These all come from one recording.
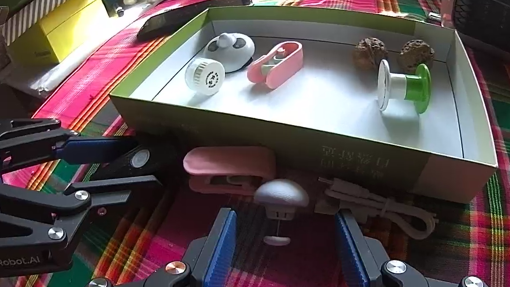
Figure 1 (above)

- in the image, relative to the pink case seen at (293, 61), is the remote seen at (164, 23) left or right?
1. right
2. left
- 2. left
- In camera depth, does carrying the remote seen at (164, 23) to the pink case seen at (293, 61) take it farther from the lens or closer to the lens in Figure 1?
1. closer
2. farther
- 1. closer
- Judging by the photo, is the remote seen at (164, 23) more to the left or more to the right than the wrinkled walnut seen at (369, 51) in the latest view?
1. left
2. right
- 1. left
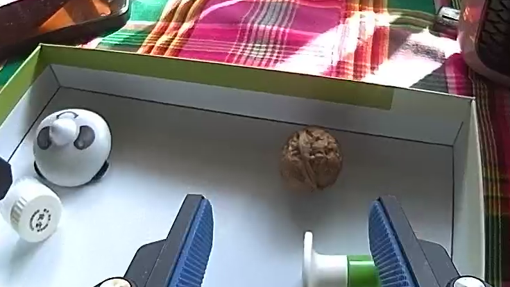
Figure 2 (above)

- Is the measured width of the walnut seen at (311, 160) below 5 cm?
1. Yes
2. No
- 1. Yes
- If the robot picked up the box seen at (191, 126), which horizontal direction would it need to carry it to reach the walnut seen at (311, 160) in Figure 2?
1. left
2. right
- 2. right
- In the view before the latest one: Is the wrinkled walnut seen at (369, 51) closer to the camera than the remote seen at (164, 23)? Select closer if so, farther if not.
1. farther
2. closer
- 2. closer
